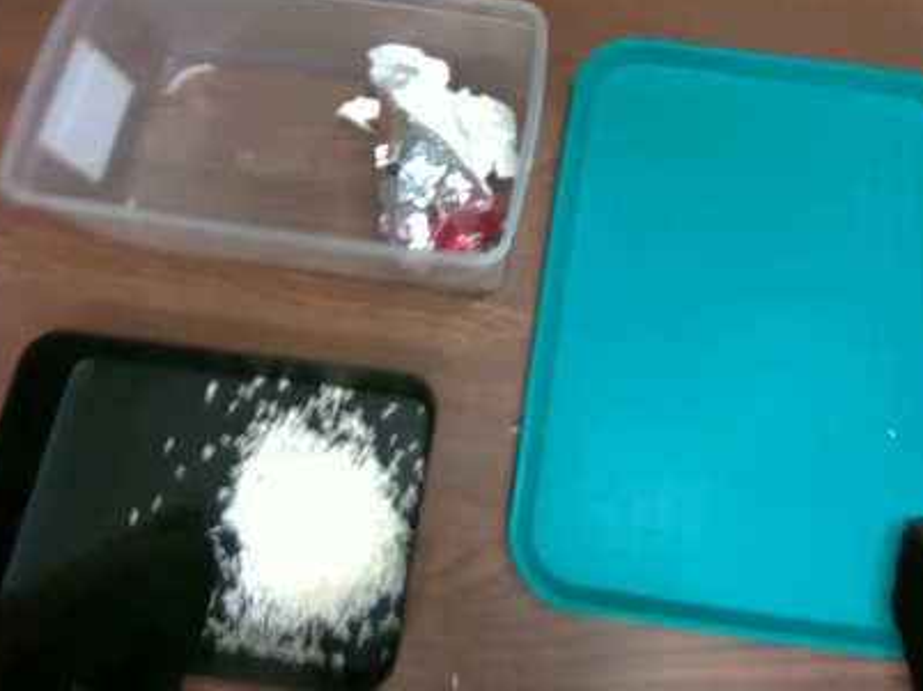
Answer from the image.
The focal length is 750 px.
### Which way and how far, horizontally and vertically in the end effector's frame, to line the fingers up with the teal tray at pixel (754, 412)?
Right 13.3 cm, down 22.9 cm

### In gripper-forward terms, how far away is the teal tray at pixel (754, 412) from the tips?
Around 34.1 cm

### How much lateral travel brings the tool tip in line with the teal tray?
Right 13.3 cm

